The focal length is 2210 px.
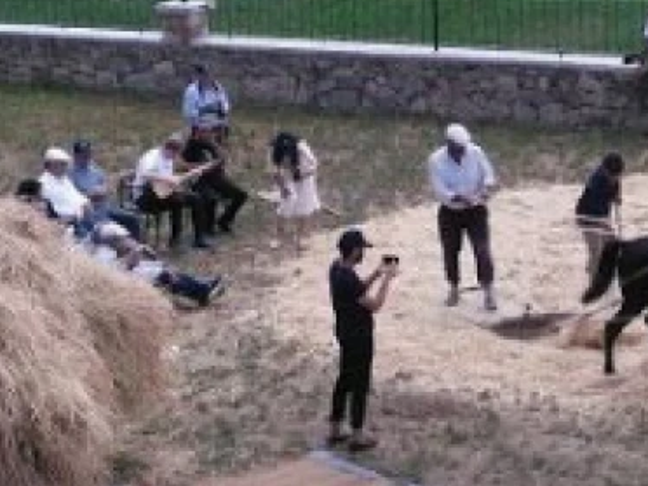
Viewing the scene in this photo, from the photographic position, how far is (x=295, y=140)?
20050 millimetres

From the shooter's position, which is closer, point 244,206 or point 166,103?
point 244,206

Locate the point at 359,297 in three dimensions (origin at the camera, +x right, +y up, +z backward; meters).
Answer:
(0.22, -0.33, -13.66)

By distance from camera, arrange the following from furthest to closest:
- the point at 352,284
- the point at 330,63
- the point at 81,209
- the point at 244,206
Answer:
the point at 330,63 → the point at 244,206 → the point at 81,209 → the point at 352,284

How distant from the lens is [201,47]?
26.0 metres

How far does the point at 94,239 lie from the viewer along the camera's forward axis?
1773cm

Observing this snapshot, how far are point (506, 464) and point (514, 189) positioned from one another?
7.73 meters

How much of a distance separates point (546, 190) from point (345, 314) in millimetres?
7625

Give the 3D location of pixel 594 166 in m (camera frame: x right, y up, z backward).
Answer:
(2.70, 0.77, -21.95)

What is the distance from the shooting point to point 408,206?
2073 cm

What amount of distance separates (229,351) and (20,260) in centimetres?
347

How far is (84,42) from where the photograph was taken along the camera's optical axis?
27012 millimetres

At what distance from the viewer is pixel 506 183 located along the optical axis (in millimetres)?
21435

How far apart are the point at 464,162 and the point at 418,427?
119 inches

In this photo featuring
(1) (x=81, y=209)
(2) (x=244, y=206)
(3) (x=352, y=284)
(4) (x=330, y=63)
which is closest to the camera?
(3) (x=352, y=284)

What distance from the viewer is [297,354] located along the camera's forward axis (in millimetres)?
16244

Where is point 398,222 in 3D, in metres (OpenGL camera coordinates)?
(0.67, 0.19, -19.96)

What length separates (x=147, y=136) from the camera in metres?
24.6

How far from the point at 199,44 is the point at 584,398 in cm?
1214

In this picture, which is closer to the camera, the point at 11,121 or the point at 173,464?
the point at 173,464

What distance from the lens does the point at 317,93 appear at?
2534cm

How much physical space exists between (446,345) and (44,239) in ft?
11.6
